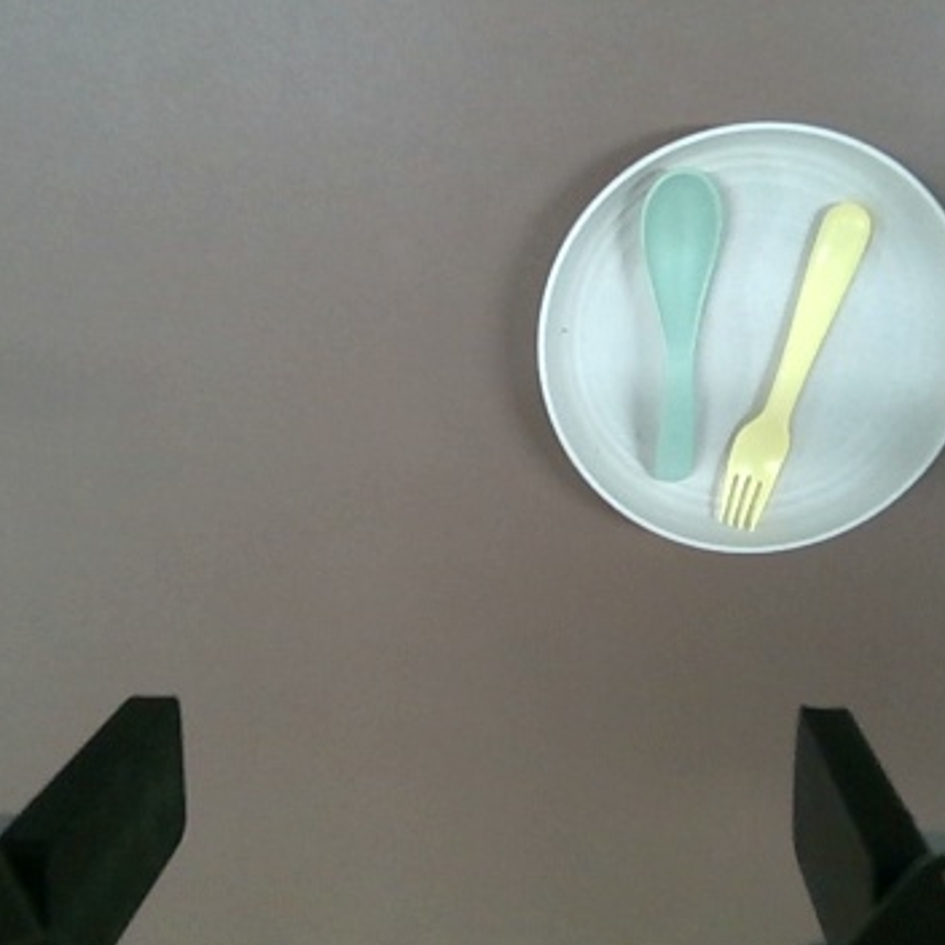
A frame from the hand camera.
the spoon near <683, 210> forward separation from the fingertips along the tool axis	12 inches
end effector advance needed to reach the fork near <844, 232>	12 inches
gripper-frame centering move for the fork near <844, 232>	6 inches to the right, 4 inches up
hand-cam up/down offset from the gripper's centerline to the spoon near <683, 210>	4 inches up
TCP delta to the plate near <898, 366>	7 inches to the right, 1 inch up, 13 inches forward
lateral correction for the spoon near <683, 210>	right
